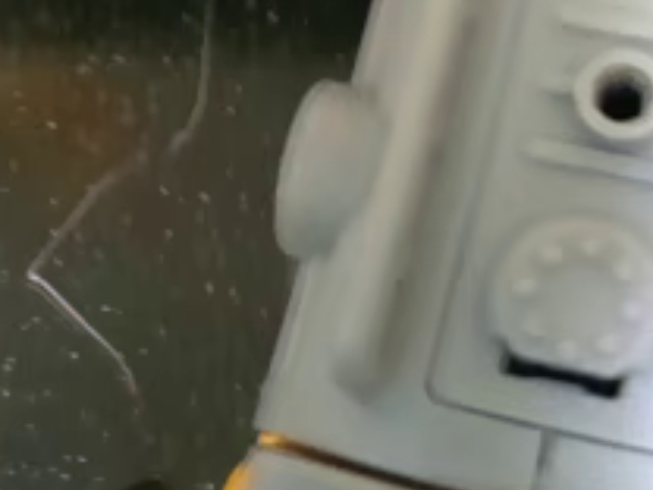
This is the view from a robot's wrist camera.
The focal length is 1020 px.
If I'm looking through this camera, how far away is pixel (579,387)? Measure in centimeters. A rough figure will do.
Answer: Roughly 7 cm.
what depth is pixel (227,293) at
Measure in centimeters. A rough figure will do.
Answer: Roughly 15 cm.
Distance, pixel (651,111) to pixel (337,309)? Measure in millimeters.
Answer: Roughly 27 mm.
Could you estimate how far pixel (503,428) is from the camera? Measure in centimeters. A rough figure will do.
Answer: Roughly 7 cm.
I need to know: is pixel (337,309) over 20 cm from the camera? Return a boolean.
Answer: False
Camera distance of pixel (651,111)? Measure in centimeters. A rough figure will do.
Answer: Roughly 7 cm.
